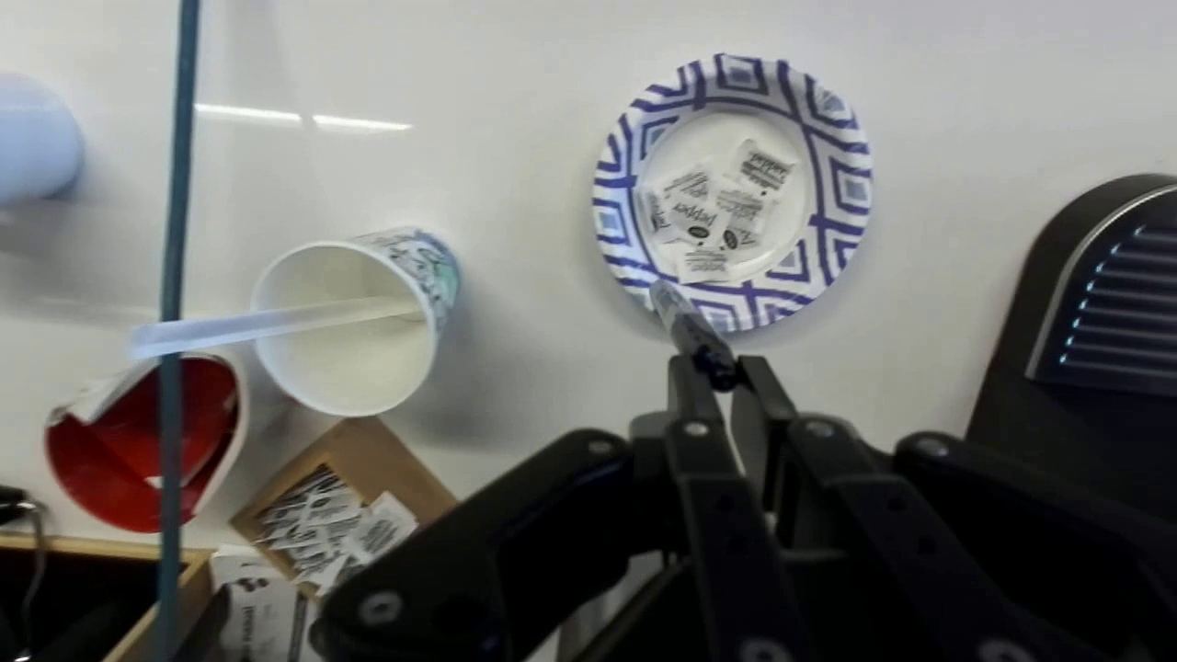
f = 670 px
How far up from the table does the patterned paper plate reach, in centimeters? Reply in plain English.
The patterned paper plate stands 3.6 cm high.

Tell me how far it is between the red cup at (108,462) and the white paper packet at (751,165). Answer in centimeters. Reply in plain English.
A string stretched from the red cup at (108,462) to the white paper packet at (751,165) would measure 40.0 cm.

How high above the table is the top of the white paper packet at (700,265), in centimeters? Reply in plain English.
Measured up from the table, the highest point of the white paper packet at (700,265) is at 1.6 cm.

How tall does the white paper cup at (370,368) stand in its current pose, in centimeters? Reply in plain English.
The white paper cup at (370,368) rises 12.3 cm from the table.

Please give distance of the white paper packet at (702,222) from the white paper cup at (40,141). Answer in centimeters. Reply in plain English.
In the real scene, the white paper packet at (702,222) and the white paper cup at (40,141) are separated by 37.7 cm, point to point.

